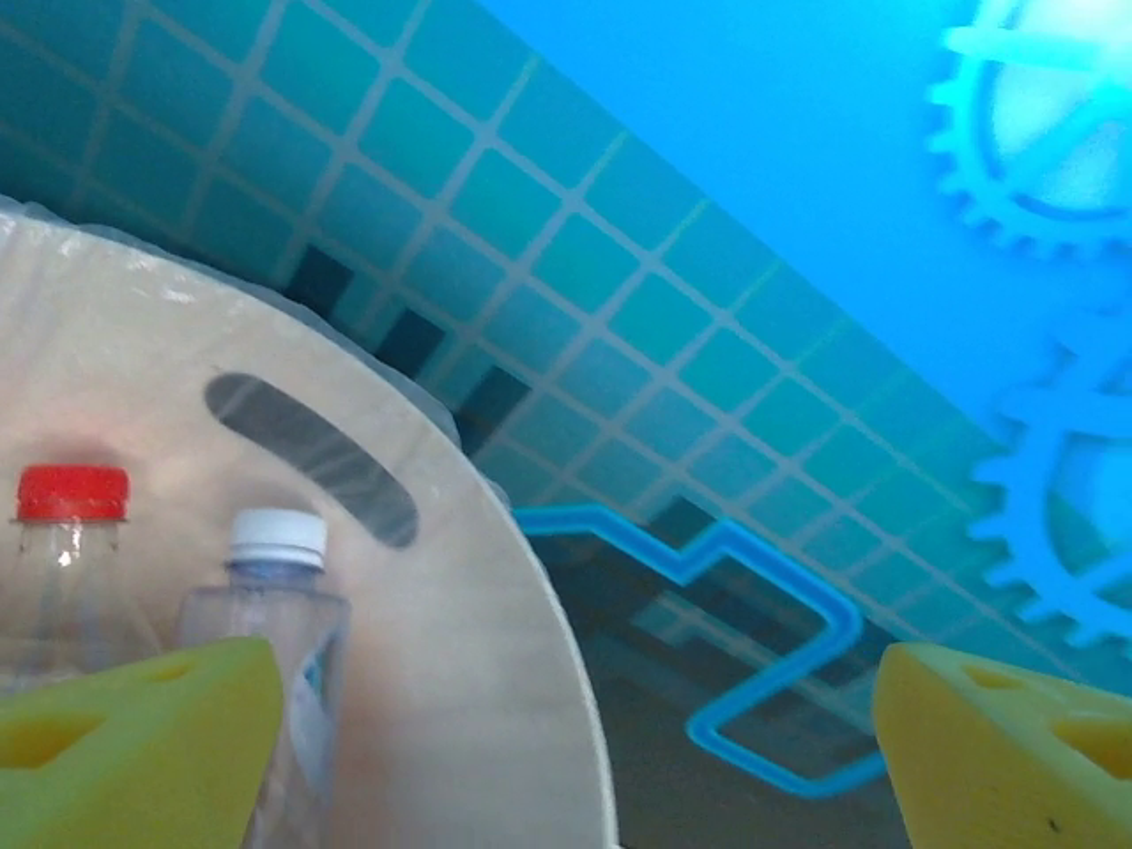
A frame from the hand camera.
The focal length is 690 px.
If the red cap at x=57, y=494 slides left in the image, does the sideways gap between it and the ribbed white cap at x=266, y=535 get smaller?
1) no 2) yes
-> 1
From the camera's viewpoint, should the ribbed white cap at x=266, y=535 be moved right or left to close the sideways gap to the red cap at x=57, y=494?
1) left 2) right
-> 1
